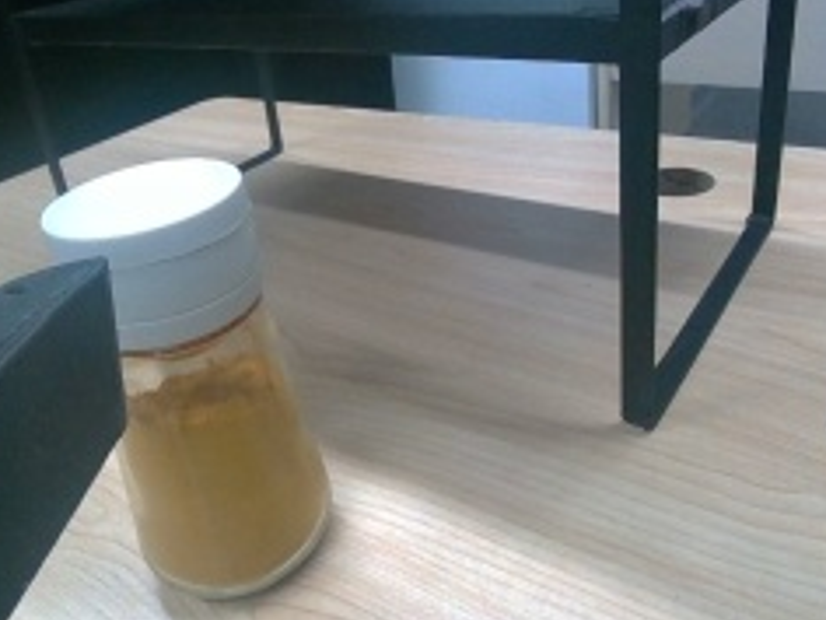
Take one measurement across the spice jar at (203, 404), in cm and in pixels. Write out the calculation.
True size ≈ 15.8 cm
Endpoints: (132, 171), (260, 586)
Size in the image = √((260 - 132)² + (586 - 171)²) = 434 px
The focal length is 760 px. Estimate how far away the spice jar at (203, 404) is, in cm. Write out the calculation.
Depth = focal length × true size / size in the image = 760 × 15.8 / 434 = 27.7 cm
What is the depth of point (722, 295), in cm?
42.4
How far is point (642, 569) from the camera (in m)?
0.274
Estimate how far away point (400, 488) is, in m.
0.328
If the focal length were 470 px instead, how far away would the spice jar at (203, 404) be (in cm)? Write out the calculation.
Depth = focal length × true size / size in the image = 470 × 15.8 / 434 = 17.1 cm
